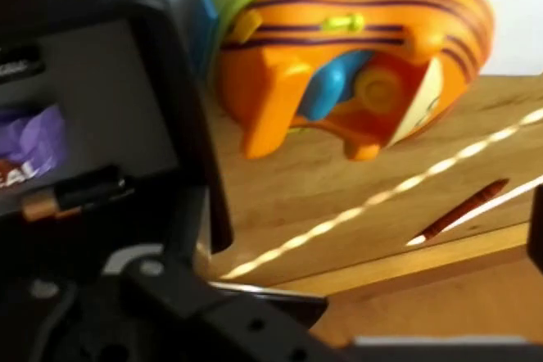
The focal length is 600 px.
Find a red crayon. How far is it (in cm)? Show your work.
Position in the image: (461, 212)
Edges: (420, 238), (509, 178)
Apparent size = √((509 − 420)² + (238 − 178)²) = 107 px
Actual size ≈ 8.8 cm
Depth = focal length × actual size / apparent size = 600 × 8.8 / 107 = 49.3 cm
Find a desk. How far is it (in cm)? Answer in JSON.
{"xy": [289, 183], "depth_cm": 37.9}
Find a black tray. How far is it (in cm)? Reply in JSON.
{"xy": [179, 86], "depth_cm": 19.9}
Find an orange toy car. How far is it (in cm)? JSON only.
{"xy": [343, 15], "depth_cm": 20.7}
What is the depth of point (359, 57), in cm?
22.4
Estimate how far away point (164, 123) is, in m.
0.290
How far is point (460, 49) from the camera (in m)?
0.220
